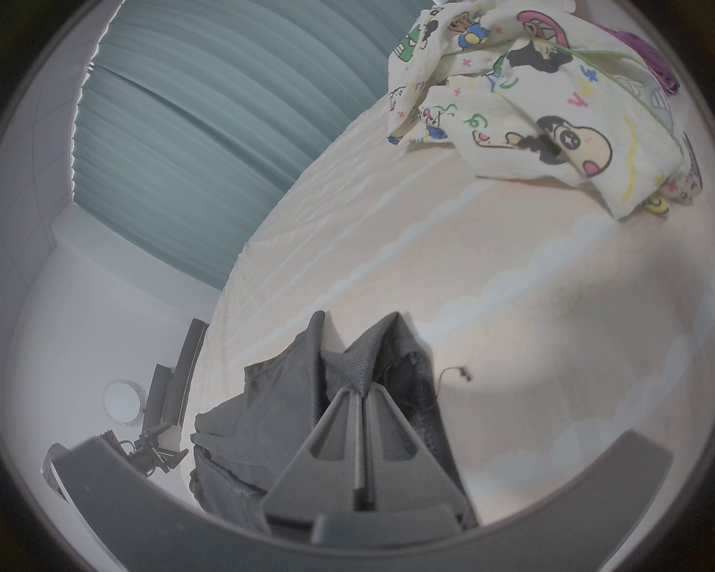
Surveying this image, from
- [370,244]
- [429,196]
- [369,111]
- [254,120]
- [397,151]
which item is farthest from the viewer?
[254,120]

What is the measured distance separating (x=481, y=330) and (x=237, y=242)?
6.897 feet

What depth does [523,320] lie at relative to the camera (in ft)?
0.228

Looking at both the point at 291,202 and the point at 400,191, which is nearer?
the point at 400,191

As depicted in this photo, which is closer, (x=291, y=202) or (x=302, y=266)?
(x=302, y=266)

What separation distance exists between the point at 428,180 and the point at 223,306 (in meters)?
0.903

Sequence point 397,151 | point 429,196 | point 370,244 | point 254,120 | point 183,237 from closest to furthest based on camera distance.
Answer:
point 429,196 < point 370,244 < point 397,151 < point 254,120 < point 183,237

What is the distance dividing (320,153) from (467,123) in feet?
4.516

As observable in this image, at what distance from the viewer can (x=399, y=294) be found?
0.128 m

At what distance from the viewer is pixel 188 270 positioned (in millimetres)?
1899

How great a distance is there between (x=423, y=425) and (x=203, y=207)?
2.019m

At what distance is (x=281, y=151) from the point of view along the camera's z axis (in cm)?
111.7

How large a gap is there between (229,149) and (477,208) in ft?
5.306

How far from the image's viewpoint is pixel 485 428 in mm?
60

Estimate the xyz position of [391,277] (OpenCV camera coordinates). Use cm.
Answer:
(2.6, -0.6, 14.1)

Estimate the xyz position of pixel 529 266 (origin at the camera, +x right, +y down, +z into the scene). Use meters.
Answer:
(0.086, -0.010, 0.076)

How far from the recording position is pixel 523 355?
0.209 ft

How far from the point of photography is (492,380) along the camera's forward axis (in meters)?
0.068

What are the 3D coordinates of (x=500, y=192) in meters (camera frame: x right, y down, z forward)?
(0.096, -0.063, 0.103)

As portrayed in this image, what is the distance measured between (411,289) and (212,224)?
204.4cm

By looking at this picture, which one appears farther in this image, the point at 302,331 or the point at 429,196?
the point at 302,331

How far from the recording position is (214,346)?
21.72 inches

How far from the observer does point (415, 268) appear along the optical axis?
0.420 feet
